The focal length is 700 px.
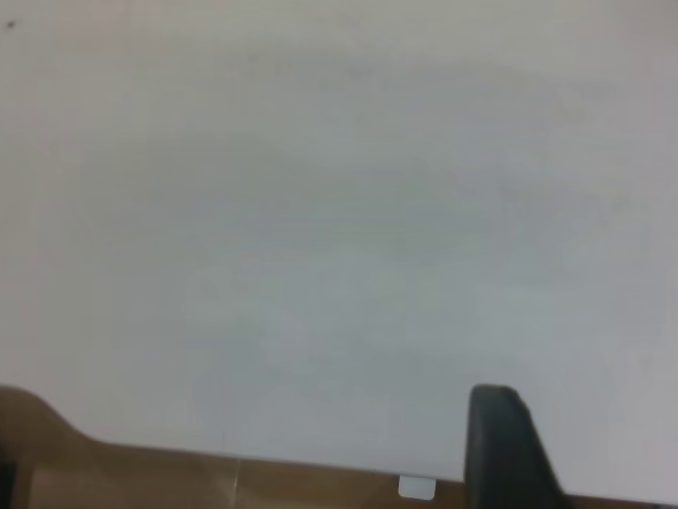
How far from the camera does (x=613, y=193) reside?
1.465 feet

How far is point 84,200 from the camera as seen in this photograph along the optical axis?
1.446 ft

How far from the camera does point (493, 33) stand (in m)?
0.483

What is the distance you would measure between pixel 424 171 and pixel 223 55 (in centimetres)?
15.8

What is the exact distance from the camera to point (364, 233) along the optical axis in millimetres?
436

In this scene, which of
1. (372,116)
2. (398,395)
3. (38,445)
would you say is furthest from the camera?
(38,445)

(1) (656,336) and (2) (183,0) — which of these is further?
(2) (183,0)

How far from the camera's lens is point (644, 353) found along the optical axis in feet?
1.358

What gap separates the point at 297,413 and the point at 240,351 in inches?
1.94

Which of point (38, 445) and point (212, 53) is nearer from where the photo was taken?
point (212, 53)

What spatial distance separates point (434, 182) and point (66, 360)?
0.817 feet

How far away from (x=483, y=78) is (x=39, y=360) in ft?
1.087

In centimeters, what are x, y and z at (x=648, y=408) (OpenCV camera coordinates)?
(17.6, 8.8, 40.4)

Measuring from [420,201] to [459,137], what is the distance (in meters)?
0.053

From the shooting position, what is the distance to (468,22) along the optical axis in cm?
48.6

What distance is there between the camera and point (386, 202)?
443mm

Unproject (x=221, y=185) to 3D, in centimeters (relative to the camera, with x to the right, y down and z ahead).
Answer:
(-7.5, -4.4, 44.6)

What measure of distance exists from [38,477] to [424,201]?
4.192 feet

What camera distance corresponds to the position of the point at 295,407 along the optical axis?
1.315 feet

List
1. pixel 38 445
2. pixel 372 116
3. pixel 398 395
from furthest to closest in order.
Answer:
pixel 38 445
pixel 372 116
pixel 398 395

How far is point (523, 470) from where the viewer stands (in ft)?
0.312

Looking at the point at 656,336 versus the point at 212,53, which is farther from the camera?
the point at 212,53

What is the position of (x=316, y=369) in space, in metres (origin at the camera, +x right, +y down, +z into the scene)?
(-0.013, 0.067, 0.408)
